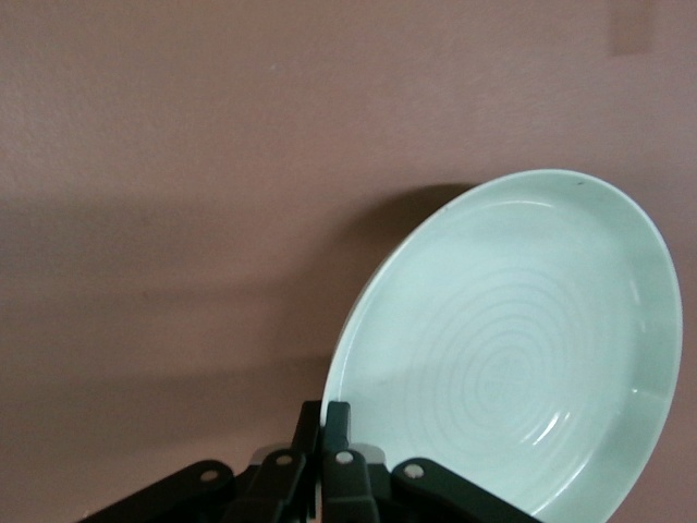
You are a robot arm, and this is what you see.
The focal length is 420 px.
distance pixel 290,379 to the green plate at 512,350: 0.104 m
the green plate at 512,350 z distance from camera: 0.194 m
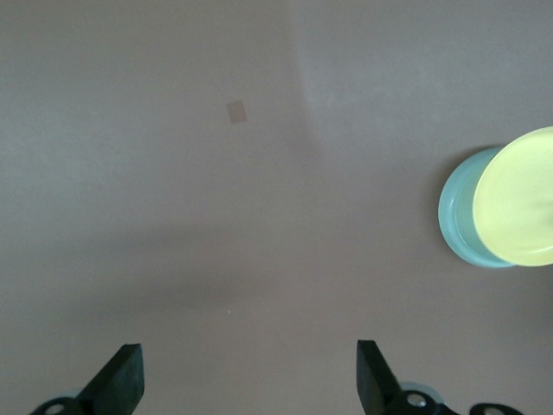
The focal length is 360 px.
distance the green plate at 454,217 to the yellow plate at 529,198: 0.092 m
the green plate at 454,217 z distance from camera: 0.515 m
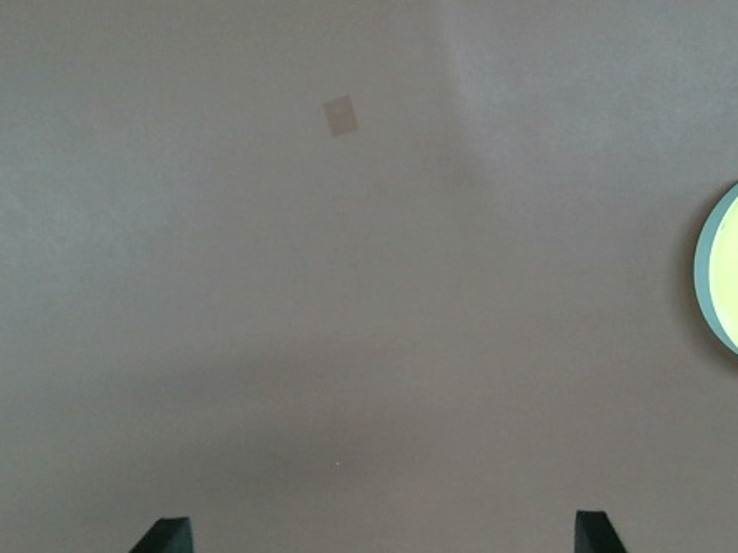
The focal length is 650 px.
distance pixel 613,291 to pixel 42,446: 0.533 m
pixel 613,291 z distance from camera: 0.543 m
